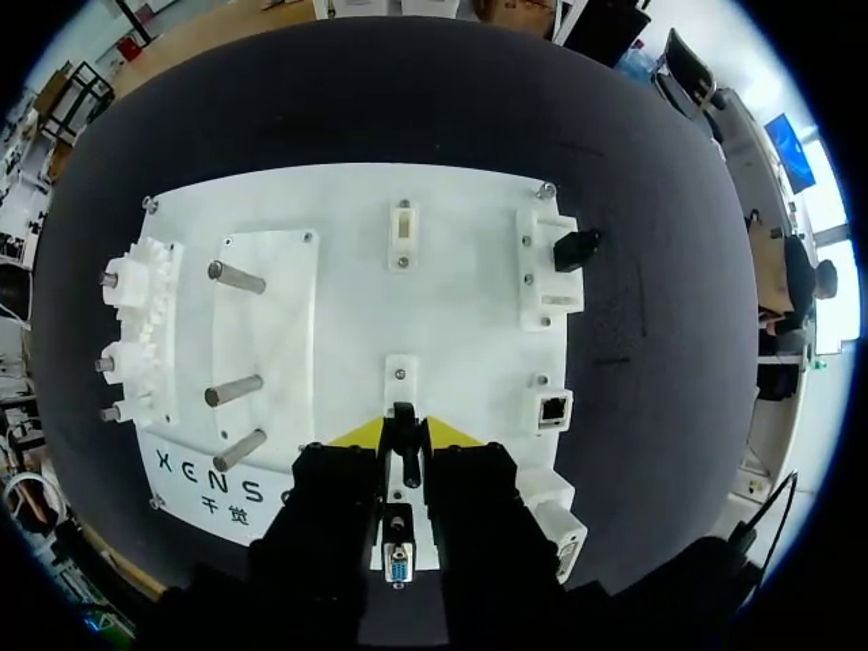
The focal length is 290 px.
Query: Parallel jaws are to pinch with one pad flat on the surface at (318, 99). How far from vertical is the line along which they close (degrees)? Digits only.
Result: 0
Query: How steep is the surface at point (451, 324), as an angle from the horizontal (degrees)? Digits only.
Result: 1
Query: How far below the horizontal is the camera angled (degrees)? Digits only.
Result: 83
